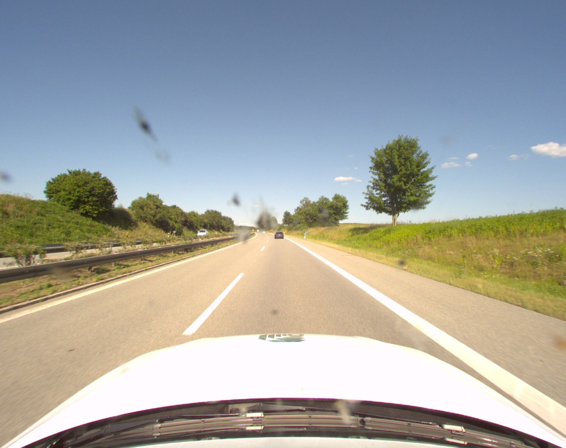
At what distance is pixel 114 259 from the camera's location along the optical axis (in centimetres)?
1006

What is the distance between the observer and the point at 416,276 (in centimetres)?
886

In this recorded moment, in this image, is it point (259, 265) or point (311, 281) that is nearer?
point (311, 281)

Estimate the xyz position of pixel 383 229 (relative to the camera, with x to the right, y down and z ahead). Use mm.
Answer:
(10583, 578, 29616)

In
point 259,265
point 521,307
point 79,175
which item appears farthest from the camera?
point 79,175

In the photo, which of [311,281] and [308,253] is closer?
[311,281]

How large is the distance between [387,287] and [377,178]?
83.9ft

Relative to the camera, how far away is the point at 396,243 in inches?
853

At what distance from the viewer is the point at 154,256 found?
566 inches

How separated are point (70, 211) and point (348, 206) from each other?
159 ft

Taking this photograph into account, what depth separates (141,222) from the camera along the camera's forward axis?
173ft

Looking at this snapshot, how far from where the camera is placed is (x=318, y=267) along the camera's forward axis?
11.6 m

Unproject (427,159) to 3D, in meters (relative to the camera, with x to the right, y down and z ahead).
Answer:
(14.84, -6.48, 29.04)

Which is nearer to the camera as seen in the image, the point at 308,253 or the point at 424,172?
the point at 308,253

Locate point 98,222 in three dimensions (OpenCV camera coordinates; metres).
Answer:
(-26.46, -0.21, 39.27)

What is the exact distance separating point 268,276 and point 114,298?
184 inches

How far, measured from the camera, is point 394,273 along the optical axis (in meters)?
9.61

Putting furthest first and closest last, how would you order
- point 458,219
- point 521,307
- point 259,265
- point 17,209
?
point 17,209
point 458,219
point 259,265
point 521,307

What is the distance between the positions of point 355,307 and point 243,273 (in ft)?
18.4

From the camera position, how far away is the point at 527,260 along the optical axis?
10445mm

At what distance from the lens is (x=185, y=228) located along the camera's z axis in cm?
7545

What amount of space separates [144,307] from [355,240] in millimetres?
28911

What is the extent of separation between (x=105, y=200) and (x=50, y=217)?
9.43 meters
